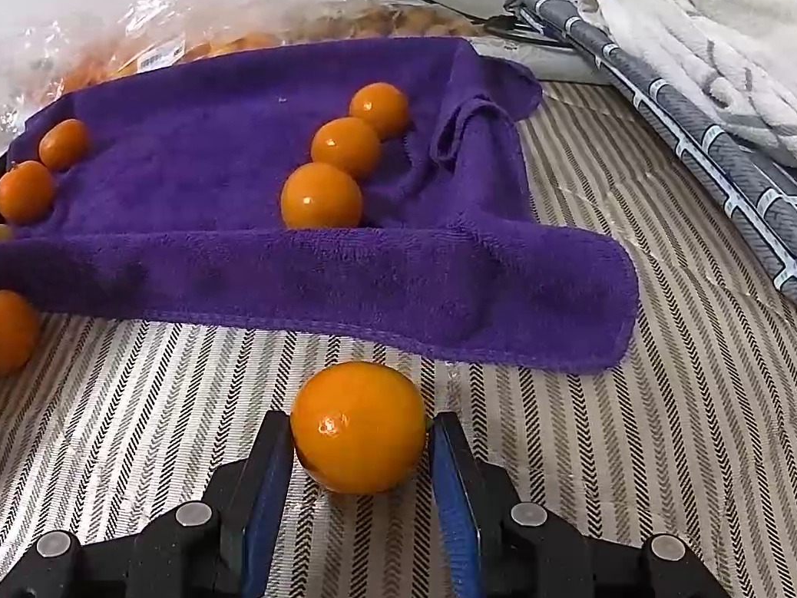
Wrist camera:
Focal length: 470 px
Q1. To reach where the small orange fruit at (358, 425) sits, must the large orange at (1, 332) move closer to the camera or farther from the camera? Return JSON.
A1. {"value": "closer"}

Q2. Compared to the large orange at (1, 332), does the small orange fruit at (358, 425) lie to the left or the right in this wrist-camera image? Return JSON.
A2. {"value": "right"}

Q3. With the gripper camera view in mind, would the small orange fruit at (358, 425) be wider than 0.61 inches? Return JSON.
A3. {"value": true}

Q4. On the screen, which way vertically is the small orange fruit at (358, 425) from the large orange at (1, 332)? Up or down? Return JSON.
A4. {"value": "down"}

